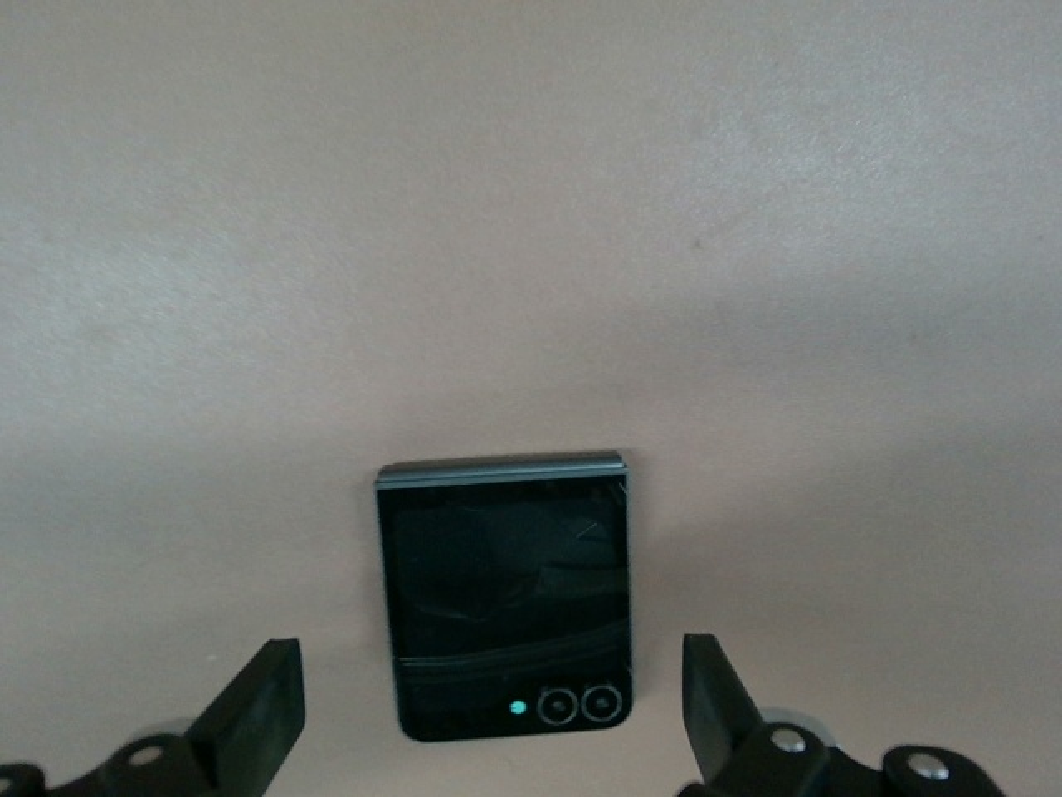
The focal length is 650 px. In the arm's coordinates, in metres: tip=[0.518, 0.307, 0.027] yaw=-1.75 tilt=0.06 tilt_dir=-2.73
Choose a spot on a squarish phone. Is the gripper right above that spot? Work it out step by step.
Squarish phone: pixel (506, 598)
Where the gripper would land: (497, 610)
Offset right in the picture ≈ 0.003 m
Offset up in the picture ≈ 0.004 m
Picture right, in the arm's axes = (cos(yaw), sin(yaw)) = (cos(-1.75), sin(-1.75)) = (-0.178, -0.984)
Picture up, in the arm's axes = (-sin(yaw), cos(yaw)) = (0.984, -0.178)
Move = offset right × picture right + offset up × picture up = 0.003 × (-0.178, -0.984) + 0.004 × (0.984, -0.178) = (0.003, -0.004) m
Target = tip + move = (0.518, 0.307) + (0.003, -0.004) = (0.521, 0.303) m
Length of the move = √(0.003² + (-0.004)²) = 0.005 m
Lined up (within 0.02 m)? 0.005 < 0.02, so yes
